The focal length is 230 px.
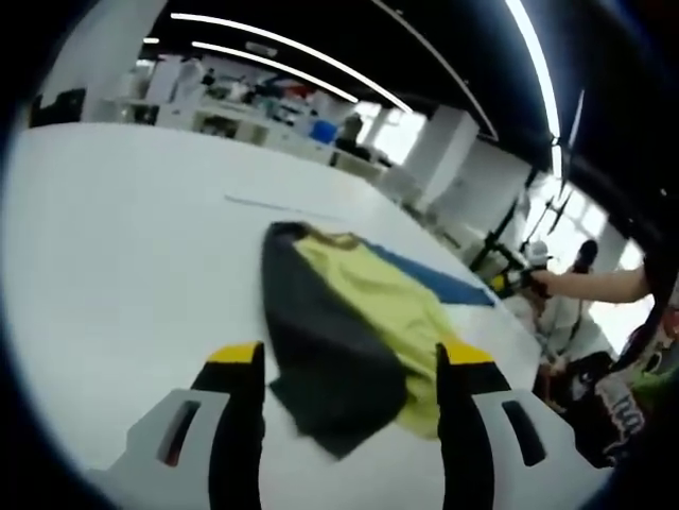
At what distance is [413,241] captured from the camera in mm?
658

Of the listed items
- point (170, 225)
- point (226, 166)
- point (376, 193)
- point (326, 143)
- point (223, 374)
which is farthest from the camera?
point (326, 143)

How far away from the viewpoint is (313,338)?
0.190m

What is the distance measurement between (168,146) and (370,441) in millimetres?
795

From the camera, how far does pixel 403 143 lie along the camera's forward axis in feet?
15.643

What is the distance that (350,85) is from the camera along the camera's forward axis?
196.46 inches

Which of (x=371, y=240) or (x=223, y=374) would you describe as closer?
(x=223, y=374)

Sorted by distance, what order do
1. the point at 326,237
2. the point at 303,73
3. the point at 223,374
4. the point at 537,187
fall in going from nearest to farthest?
1. the point at 223,374
2. the point at 326,237
3. the point at 537,187
4. the point at 303,73

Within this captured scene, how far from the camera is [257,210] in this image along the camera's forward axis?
1.288 ft

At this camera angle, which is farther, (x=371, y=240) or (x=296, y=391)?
(x=371, y=240)

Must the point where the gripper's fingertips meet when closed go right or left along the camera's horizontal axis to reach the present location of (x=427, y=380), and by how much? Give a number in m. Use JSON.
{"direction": "right", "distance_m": 0.081}

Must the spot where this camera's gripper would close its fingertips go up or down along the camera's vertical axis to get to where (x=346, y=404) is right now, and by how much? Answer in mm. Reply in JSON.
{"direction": "down", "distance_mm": 76}

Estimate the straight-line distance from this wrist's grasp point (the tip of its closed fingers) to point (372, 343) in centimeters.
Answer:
9.5

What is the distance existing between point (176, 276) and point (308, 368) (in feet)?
0.547

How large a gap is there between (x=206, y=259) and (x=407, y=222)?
729 millimetres

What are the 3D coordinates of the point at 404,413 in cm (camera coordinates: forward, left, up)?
(17.7, -5.6, -16.3)

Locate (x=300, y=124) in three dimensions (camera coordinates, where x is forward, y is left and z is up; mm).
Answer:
(2485, 601, 1572)

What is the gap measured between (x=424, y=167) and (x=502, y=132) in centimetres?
190.7

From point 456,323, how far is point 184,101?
238.0 centimetres

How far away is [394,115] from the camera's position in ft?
16.486

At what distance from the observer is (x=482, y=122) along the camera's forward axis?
11.197 ft

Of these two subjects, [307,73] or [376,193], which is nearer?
[376,193]

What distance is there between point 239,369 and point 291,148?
2331mm

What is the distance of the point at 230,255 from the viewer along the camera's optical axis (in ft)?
0.859

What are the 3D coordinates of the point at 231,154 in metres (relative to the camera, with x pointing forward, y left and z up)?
(0.619, 0.382, 0.311)

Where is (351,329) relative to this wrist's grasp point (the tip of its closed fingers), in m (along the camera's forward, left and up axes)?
(0.094, -0.006, -0.030)

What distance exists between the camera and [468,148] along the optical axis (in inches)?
147.91
